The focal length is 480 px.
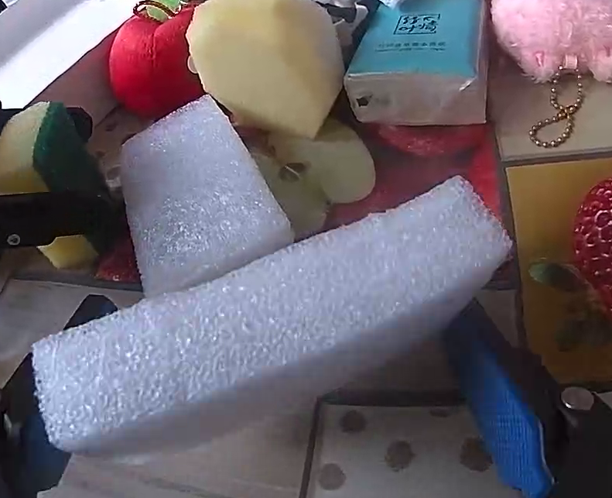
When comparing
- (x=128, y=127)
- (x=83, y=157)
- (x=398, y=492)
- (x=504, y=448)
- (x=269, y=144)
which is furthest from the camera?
(x=128, y=127)

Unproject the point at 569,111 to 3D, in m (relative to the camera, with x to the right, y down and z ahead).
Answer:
(0.105, -0.050, 0.163)

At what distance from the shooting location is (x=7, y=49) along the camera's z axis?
14.91 inches

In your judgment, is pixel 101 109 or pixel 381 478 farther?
pixel 101 109

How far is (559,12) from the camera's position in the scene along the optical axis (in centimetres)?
14.7

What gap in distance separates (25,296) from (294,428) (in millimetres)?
137

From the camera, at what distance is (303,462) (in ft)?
0.400

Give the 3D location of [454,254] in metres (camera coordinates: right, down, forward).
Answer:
(0.028, 0.002, 0.086)

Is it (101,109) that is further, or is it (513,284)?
(101,109)

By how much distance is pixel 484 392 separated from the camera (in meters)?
0.091

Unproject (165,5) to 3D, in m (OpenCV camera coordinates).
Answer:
(-0.072, -0.123, 0.213)

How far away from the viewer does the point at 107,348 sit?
0.256 ft

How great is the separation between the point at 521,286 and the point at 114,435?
0.382 ft

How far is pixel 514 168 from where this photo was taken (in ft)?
0.520

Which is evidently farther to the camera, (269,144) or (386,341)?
(269,144)

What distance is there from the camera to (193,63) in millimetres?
190

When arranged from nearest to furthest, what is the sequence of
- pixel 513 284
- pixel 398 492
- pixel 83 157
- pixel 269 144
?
pixel 398 492
pixel 513 284
pixel 83 157
pixel 269 144

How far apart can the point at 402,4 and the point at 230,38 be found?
3.27 inches

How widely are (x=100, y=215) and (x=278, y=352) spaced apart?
0.381ft

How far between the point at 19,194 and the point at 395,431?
0.466ft

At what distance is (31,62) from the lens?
0.339 meters

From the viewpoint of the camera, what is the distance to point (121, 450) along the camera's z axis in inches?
3.08

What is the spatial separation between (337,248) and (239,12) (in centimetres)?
11.5
